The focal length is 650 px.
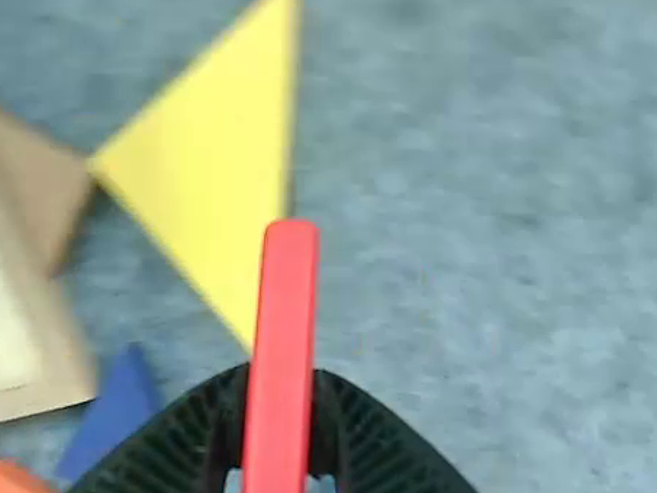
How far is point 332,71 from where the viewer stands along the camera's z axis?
16.6 cm

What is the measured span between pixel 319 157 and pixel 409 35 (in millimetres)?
37

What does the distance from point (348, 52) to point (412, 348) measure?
0.267 ft

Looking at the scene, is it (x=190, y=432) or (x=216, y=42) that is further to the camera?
(x=216, y=42)

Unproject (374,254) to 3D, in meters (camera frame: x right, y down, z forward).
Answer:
(0.013, 0.002, 0.177)

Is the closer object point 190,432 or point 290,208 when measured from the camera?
point 190,432

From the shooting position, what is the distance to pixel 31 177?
0.168 metres

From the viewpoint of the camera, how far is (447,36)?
16.2 cm

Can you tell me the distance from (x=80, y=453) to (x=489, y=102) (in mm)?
148

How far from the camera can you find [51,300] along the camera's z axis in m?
0.176

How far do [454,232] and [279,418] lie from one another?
88 mm

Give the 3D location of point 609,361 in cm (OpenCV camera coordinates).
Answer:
(7.7, 3.2, 18.1)

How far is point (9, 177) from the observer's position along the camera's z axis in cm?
16.9

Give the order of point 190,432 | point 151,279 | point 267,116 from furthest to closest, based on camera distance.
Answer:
1. point 151,279
2. point 267,116
3. point 190,432

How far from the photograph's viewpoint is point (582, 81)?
0.163 meters

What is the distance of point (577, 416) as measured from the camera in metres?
0.185

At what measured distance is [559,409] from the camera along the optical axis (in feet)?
0.608

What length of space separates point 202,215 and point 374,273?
0.160ft

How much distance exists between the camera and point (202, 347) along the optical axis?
0.611 ft

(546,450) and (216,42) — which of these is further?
(546,450)

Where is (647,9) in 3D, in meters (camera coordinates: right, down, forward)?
(0.076, -0.056, 0.158)

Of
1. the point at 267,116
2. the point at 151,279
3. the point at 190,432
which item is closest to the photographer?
the point at 190,432

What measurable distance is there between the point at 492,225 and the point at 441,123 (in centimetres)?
3.0
